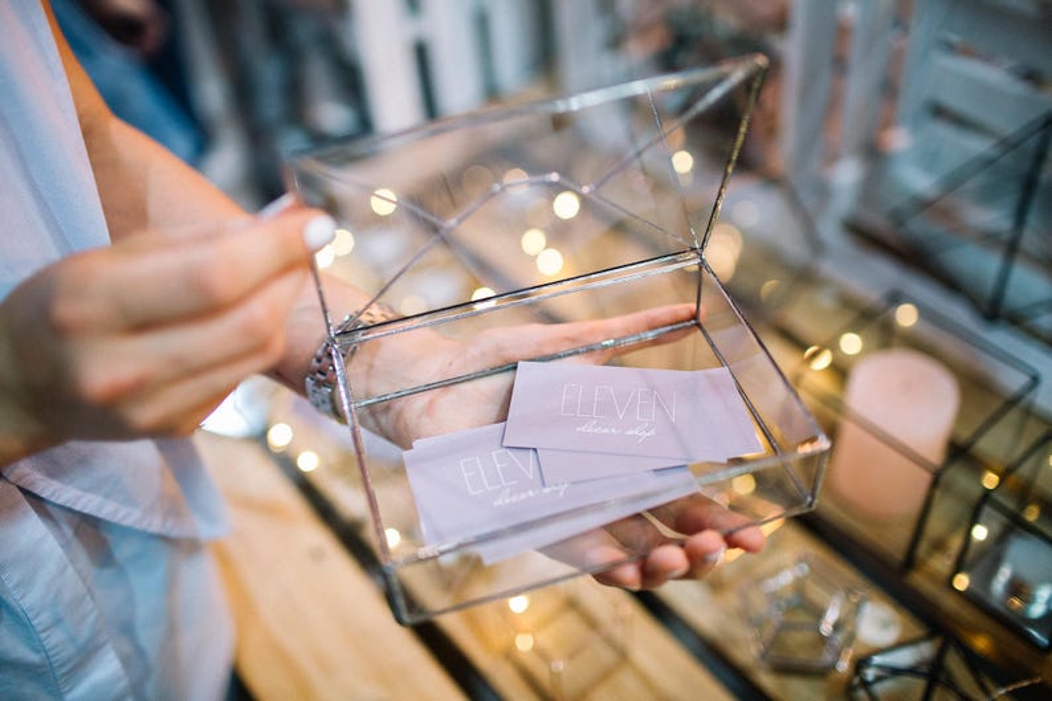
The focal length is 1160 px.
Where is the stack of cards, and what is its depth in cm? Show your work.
Position in the image: (577, 452)
Opposite edges: (418, 502), (743, 404)
Size in the image = √((743 - 418)² + (502 - 404)²) = 339 px
Actual size ≈ 12.9 cm
Distance from the camera = focal length · actual size / size in the image = 1160 · 12.9 / 339 = 44.1 cm
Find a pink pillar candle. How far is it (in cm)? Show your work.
Position in the image: (897, 435)
Opposite edges: (868, 516), (916, 351)
Size in the image = √((916 - 868)² + (516 - 351)²) = 172 px
Actual size ≈ 8.0 cm
Distance from the camera = focal length · actual size / size in the image = 1160 · 8.0 / 172 = 54.0 cm
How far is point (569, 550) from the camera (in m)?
0.419
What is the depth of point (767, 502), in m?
0.435
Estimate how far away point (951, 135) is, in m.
0.678
